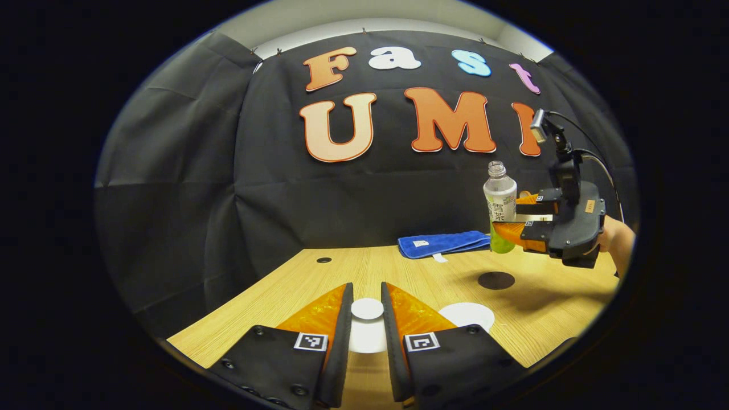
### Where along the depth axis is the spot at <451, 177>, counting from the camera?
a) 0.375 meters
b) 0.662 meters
b

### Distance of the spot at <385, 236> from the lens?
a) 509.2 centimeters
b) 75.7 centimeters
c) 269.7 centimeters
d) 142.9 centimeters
b

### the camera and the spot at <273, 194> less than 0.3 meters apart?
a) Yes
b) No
b

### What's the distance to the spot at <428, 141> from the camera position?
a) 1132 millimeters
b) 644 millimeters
b

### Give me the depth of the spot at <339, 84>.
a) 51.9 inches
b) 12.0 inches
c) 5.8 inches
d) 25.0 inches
d

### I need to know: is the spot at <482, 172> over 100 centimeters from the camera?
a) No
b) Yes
a

